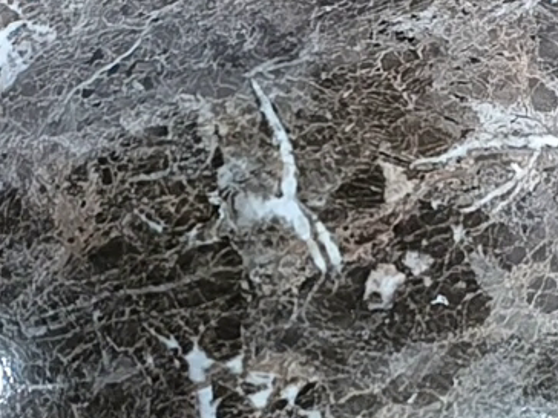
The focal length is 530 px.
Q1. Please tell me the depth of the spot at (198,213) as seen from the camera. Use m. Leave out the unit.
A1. 0.169

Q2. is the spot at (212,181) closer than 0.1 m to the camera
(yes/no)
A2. no

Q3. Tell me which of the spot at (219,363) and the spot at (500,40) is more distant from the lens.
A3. spot at (500,40)

